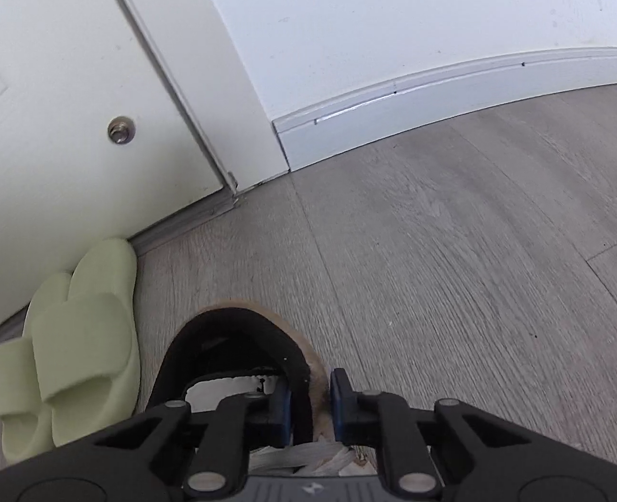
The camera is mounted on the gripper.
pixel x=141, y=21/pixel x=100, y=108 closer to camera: pixel x=141, y=21
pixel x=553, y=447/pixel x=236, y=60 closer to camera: pixel x=553, y=447
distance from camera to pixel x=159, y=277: 0.369 metres
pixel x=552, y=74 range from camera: 0.369 metres
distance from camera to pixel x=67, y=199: 0.358 metres
